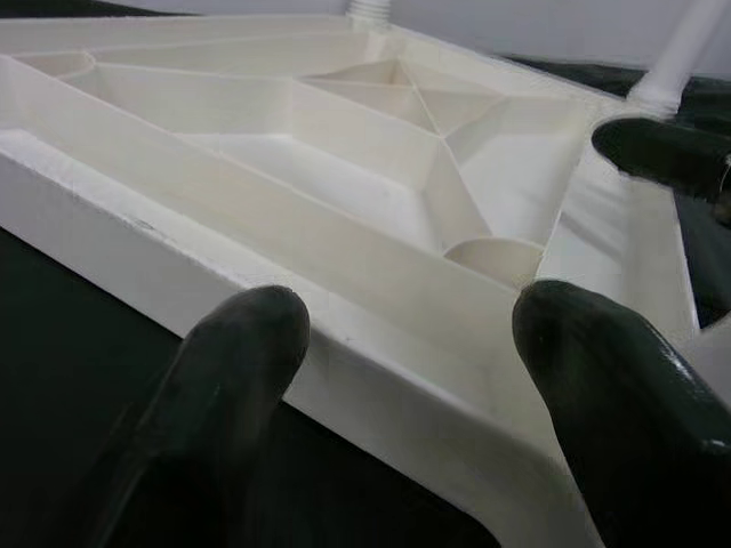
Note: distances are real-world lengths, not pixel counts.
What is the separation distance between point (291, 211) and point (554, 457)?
84 millimetres

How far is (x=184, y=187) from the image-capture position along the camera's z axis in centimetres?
13.3

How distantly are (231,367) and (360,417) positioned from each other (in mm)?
54

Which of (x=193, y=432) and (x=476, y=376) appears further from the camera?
(x=476, y=376)

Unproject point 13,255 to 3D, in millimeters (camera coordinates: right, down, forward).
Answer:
(-115, -6, 149)

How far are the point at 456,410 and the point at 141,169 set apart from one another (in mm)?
111

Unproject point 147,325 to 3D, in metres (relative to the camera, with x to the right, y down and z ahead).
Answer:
(-0.066, 0.016, 0.138)

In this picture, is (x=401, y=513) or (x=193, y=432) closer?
(x=193, y=432)

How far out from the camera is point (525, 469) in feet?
0.298

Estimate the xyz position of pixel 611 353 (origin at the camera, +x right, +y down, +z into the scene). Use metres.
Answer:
(0.036, 0.012, 0.069)

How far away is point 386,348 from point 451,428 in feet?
0.100

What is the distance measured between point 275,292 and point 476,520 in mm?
73

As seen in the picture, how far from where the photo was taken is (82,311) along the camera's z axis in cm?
13.7

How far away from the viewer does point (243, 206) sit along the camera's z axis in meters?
0.129

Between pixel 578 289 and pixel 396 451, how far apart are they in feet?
0.190

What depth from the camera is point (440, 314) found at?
0.376 ft

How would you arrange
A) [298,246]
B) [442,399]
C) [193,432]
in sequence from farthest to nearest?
[298,246]
[442,399]
[193,432]

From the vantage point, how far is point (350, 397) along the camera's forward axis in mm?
110

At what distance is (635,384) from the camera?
0.207ft

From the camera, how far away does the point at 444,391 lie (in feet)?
0.320

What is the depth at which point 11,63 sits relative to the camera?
0.149 meters

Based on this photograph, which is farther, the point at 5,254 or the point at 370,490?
the point at 5,254

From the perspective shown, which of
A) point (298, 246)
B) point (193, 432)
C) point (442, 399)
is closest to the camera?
point (193, 432)
